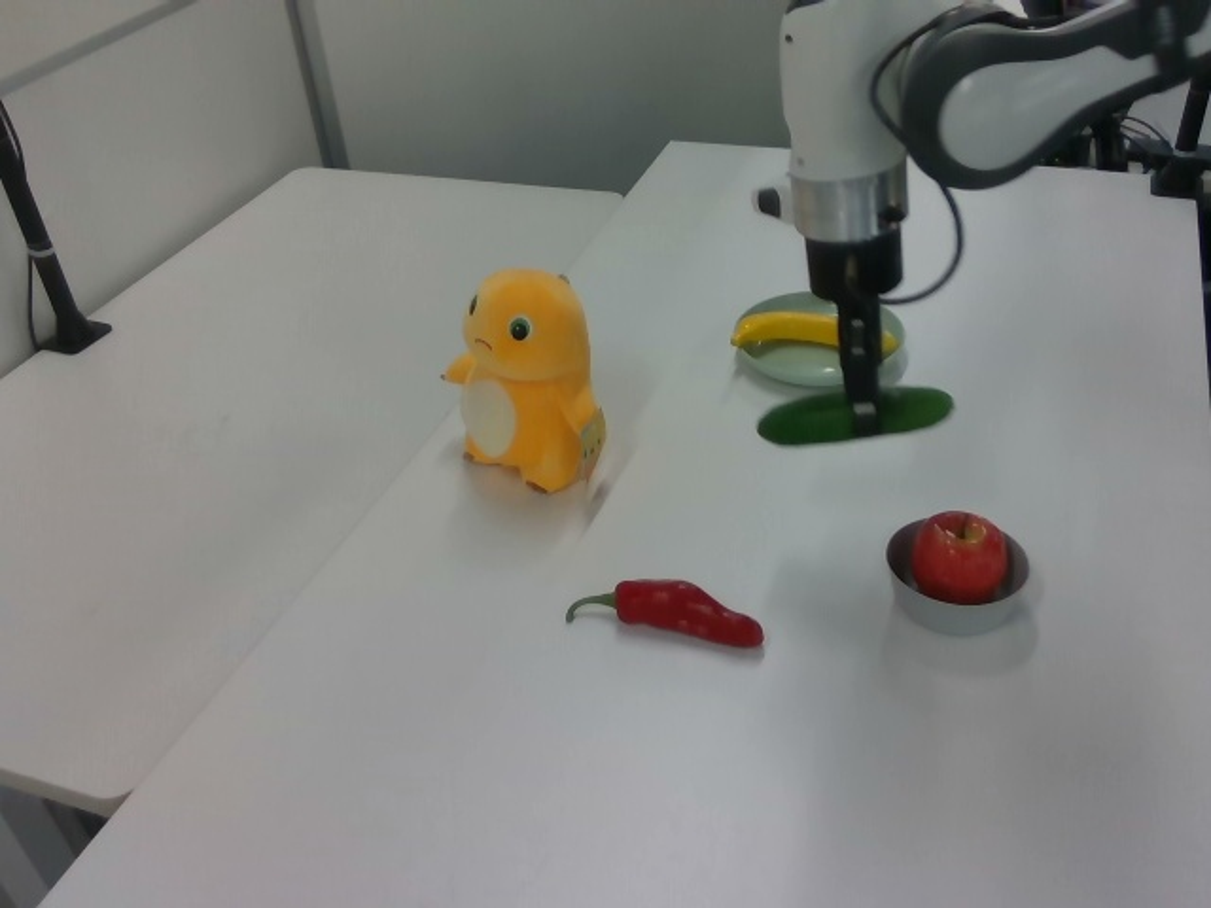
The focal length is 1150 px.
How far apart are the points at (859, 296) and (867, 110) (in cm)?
14.6
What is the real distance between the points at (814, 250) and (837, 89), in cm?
13.3
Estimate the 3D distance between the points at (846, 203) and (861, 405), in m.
0.182
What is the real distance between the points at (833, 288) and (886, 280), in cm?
4.1
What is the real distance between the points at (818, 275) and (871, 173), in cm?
9.5
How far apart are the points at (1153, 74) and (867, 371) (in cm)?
29.0
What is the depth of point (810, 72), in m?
0.823
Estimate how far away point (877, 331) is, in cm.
93.8
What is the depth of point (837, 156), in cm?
84.9
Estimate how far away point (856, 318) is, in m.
0.920
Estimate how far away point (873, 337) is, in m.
0.940
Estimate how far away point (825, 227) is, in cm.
88.1
